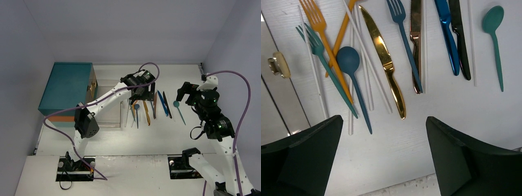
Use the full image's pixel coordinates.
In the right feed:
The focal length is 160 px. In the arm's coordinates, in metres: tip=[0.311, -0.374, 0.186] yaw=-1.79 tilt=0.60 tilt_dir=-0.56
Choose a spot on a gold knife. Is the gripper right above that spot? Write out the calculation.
Gold knife: pixel (382, 57)
Where the gripper would land: (368, 83)
Error right in the picture ≈ 0.028 m
Error up in the picture ≈ 0.046 m
Picture right, in the arm's axes = (cos(yaw), sin(yaw)) = (cos(-1.79), sin(-1.79)) = (-0.217, -0.976)
Picture up, in the arm's axes = (-sin(yaw), cos(yaw)) = (0.976, -0.217)
Move = error right * picture right + error up * picture up = 0.028 * (-0.217, -0.976) + 0.046 * (0.976, -0.217) = (0.039, -0.037) m
Goal = tip + move = (0.311, -0.374) + (0.039, -0.037) = (0.350, -0.411) m
Distance to move = sqrt(0.039^2 + (-0.037)^2) = 0.054 m
Lined up (within 0.02 m)? 0.054 >= 0.02, so no
